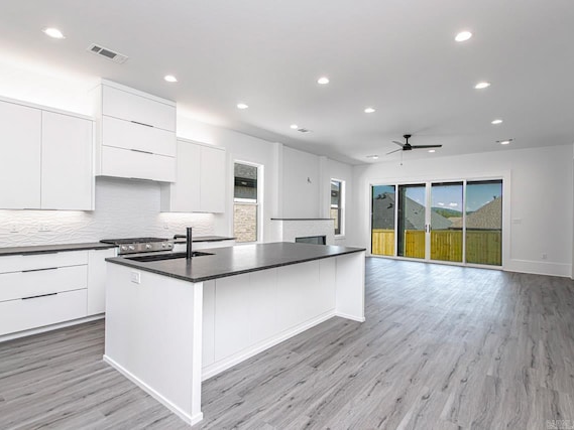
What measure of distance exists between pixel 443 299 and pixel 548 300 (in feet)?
5.03

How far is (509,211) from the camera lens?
7588 mm

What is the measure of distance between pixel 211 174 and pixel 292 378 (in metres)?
3.60

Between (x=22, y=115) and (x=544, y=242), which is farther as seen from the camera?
(x=544, y=242)

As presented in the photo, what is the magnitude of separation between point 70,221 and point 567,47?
5420 mm

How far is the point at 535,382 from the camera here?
2.51 meters

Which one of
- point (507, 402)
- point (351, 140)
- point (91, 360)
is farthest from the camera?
point (351, 140)

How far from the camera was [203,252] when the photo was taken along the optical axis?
124 inches

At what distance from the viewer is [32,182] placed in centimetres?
330

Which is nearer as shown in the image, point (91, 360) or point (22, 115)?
point (91, 360)

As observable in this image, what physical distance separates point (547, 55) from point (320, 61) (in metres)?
2.11

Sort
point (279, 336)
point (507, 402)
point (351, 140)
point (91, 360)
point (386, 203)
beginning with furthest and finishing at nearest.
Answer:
point (386, 203) > point (351, 140) > point (279, 336) > point (91, 360) > point (507, 402)

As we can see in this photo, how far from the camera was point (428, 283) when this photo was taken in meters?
6.02

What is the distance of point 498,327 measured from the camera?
12.2 feet

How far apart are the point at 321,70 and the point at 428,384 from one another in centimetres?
304

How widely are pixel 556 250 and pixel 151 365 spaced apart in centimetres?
812

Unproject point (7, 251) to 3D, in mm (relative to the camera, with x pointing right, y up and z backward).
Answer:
(-2650, -345, -2997)

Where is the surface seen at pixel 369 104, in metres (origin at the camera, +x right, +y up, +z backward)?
(1.12, 1.52, -4.54)

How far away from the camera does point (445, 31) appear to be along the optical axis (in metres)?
2.76

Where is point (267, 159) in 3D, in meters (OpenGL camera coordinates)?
(-0.40, 1.13, -6.70)

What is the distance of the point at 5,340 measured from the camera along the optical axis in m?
2.97

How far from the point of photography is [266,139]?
6.56 metres

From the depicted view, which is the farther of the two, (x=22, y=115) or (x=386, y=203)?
(x=386, y=203)
